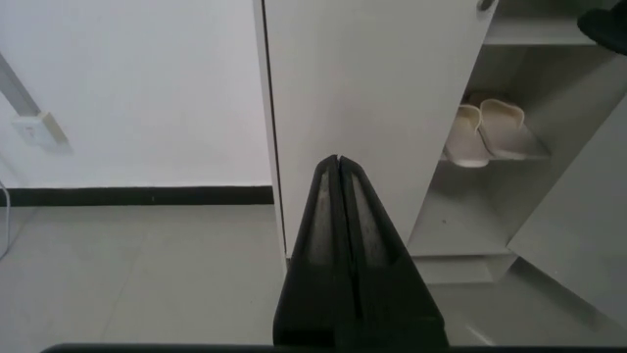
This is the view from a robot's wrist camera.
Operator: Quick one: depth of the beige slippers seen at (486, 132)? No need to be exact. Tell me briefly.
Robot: Close to 57 centimetres.
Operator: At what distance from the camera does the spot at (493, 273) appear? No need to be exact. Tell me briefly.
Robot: Around 73 centimetres.
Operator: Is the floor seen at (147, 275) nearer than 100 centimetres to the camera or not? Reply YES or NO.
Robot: YES
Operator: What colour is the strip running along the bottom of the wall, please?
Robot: Black or very dark
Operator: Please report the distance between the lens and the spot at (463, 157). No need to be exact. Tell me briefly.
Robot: The camera is 52 centimetres from the spot at (463, 157).
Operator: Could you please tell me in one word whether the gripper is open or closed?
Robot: Closed
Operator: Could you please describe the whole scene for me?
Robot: A dark gripper points towards a pale cabinet standing against a white wall. The cabinet is partly open, showing a pair of light-coloured slippers on a shelf and part of a dark object higher up. The floor is light grey, and there is a white socket or plug on the wall to the left.
